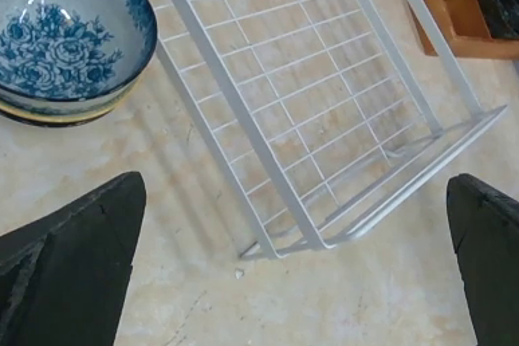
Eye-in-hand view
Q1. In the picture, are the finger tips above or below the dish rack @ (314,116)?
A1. below

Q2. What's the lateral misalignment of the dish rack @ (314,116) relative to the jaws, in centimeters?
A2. right by 1.8 cm

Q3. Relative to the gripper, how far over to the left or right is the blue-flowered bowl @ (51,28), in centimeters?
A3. left by 16.7 cm

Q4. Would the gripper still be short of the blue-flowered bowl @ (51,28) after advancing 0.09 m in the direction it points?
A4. yes

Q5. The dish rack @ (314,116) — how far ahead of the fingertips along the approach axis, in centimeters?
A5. 26.3 cm

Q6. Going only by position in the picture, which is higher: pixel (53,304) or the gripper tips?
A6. the gripper tips

